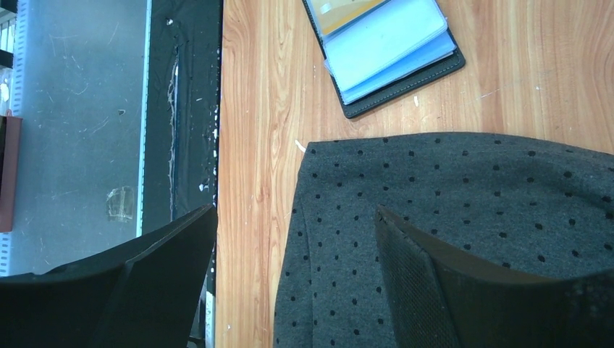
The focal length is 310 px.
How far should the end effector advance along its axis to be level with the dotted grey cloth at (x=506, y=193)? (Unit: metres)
0.050 m
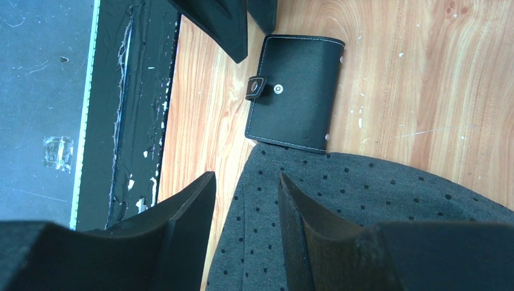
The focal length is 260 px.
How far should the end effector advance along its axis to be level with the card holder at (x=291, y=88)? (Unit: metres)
0.116 m
